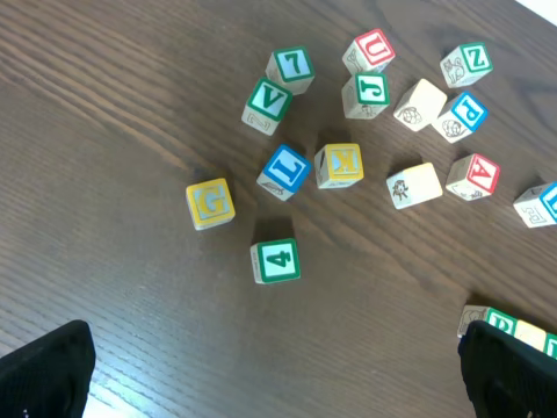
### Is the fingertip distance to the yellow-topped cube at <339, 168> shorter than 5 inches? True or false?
false

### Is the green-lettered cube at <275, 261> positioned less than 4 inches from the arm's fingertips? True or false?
false

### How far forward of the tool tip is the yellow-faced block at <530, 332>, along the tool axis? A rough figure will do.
roughly 7 inches

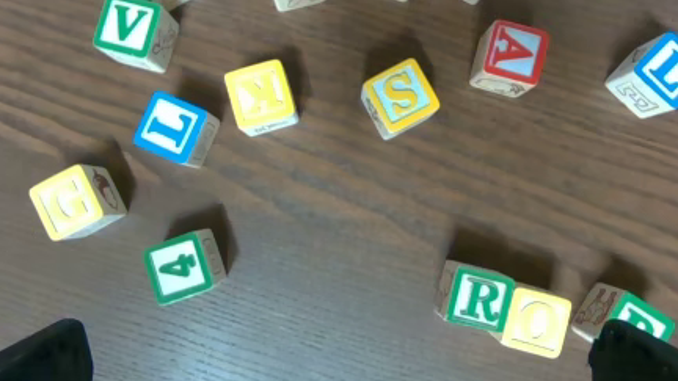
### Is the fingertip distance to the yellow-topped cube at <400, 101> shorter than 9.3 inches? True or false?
true

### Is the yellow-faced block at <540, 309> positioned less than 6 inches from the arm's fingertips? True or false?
false

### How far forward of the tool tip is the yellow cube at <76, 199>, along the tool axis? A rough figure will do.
roughly 6 inches

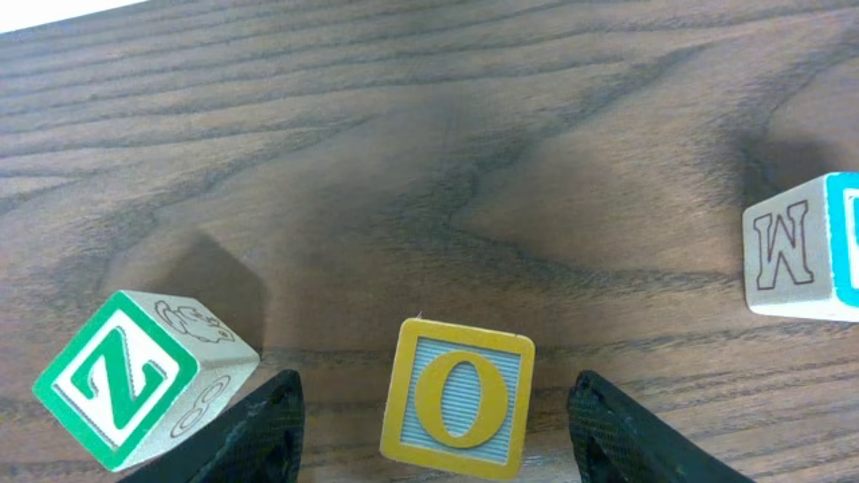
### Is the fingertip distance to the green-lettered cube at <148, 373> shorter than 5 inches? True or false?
true

